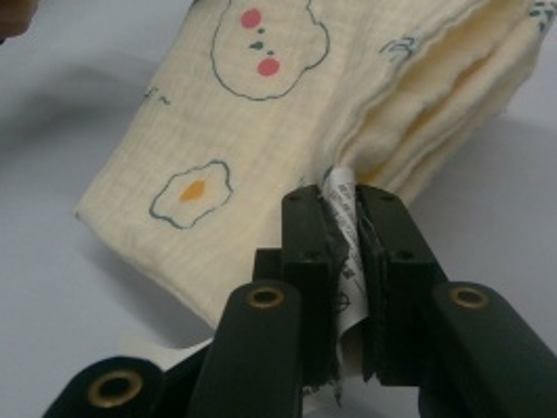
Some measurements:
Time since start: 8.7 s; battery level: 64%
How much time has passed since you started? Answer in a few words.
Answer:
8.7 s
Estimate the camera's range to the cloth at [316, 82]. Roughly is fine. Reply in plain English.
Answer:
Estimated at 145 mm.
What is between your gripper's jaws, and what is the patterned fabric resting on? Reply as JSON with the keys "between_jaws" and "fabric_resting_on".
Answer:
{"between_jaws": "white printed tag", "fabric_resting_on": "pale surface"}
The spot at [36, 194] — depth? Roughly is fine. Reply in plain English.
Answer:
It's about 236 mm away.
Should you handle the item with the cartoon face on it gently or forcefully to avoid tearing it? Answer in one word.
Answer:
Gently
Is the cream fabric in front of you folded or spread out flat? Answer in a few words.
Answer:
It is folded.
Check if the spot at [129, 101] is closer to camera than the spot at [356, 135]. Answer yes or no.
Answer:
No
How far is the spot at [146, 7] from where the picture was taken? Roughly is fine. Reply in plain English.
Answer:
Close to 322 mm.
